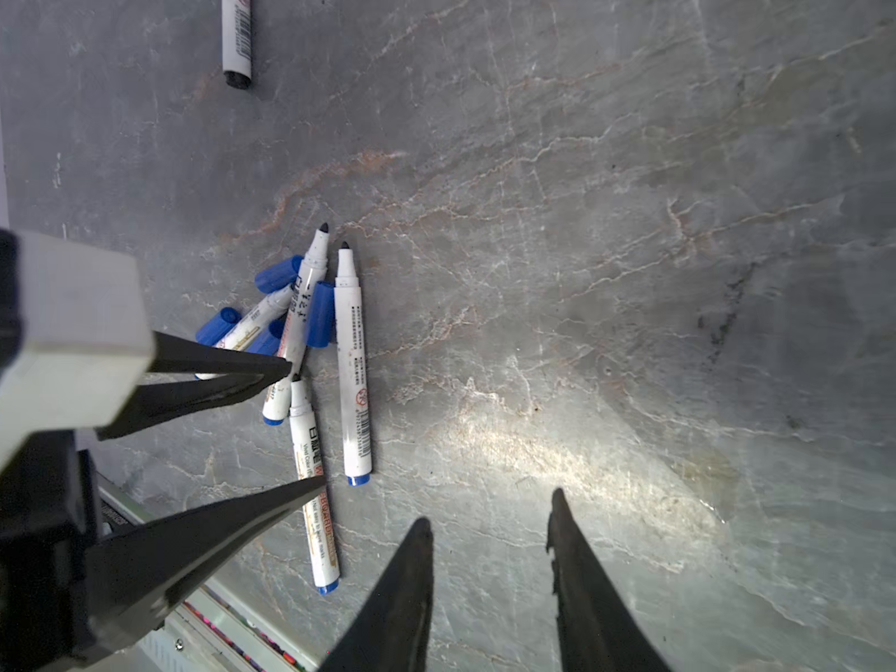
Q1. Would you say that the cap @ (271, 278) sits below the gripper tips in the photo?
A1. no

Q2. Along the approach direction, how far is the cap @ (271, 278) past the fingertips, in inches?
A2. roughly 6.0 inches

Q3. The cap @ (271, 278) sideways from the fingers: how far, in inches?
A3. left by 5.1 inches

